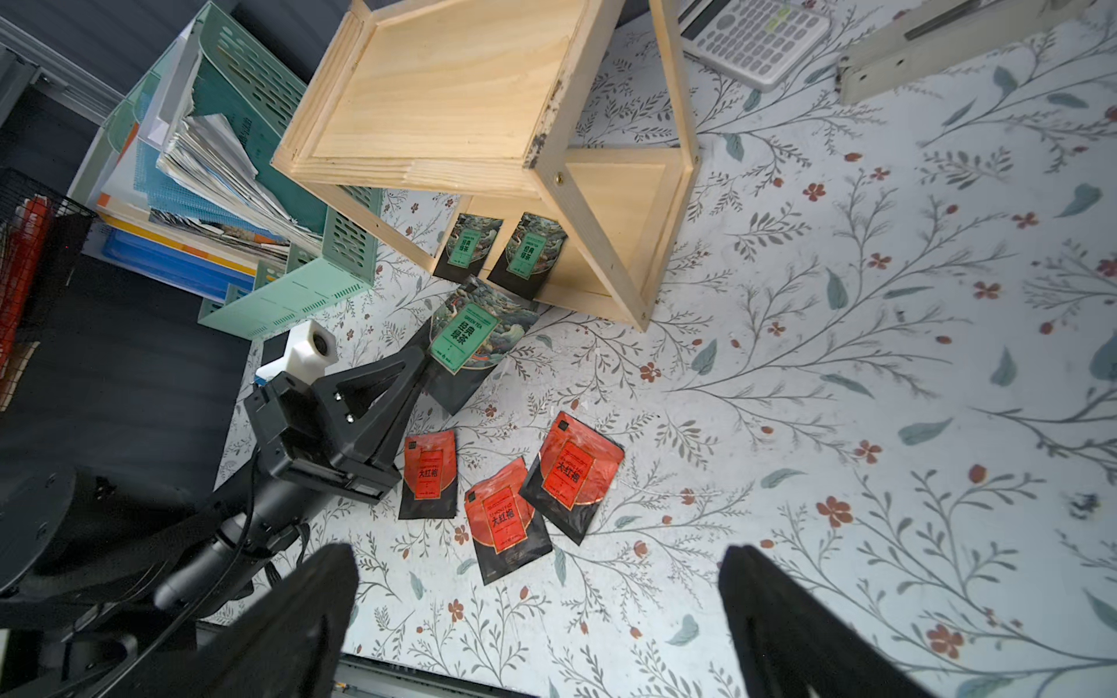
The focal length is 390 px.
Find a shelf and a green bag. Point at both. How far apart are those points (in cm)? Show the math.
Shelf: pixel (434, 102), depth ≈ 28.9 cm
Green bag: pixel (468, 339), depth ≈ 27.9 cm
Offset across the image ≈ 16.5 cm
Depth offset = 28.9 - 27.9 = 1.0 cm
Distance = sqrt(offset across the image^2 + depth offset^2) = sqrt(16.5^2 + 1.0^2) = 16.5 cm
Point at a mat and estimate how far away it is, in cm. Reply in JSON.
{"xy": [845, 361], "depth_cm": 30.1}
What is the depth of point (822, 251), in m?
0.333
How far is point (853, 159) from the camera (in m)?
0.344
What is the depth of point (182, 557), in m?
0.242
